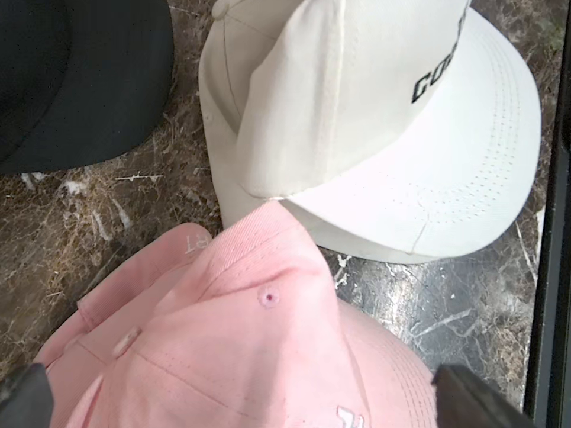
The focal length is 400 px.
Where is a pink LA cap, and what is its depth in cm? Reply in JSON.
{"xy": [238, 397], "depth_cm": 14.2}
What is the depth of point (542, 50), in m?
0.351
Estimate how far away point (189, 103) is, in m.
0.316
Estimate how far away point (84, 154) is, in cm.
28.8
